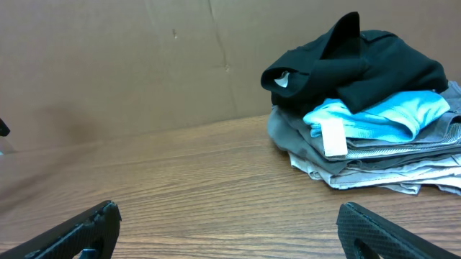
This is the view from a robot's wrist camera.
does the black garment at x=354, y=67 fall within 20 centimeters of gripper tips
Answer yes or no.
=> no
